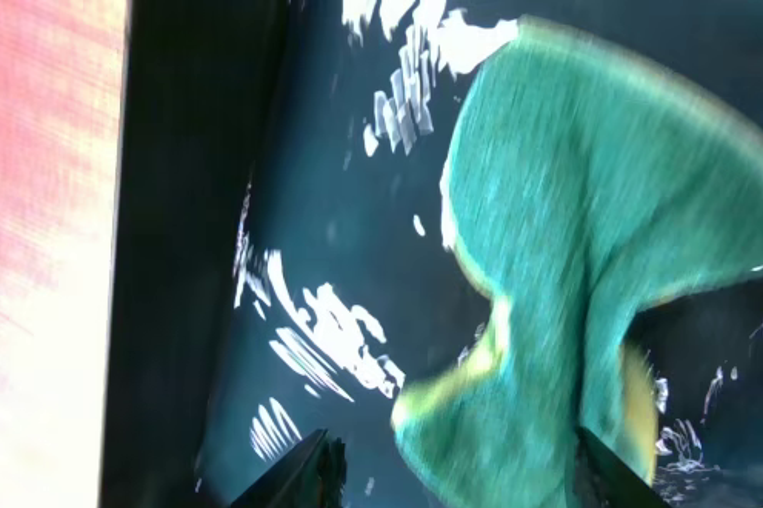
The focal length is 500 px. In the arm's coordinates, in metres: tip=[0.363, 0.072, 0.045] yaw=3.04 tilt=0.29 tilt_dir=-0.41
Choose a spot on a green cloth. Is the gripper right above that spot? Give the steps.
Green cloth: at (606, 231)
Spot straight below the gripper: (473, 397)
Error right in the image ≈ 0.024 m
Error up in the image ≈ 0.041 m
Image right, in the arm's axes = (cos(yaw), sin(yaw)) = (cos(3.04), sin(3.04)) = (-0.995, 0.101)
Image up, in the arm's axes = (-sin(yaw), cos(yaw)) = (-0.101, -0.995)
Move = error right × image right + error up × image up = 0.024 × (-0.995, 0.101) + 0.041 × (-0.101, -0.995) = (-0.028, -0.038) m
Target = tip + move = (0.363, 0.072) + (-0.028, -0.038) = (0.335, 0.034) m
Length of the move = √((-0.028)² + (-0.038)²) = 0.047 m
Lined up (within 0.02 m)? 0.047 ≥ 0.02, so no
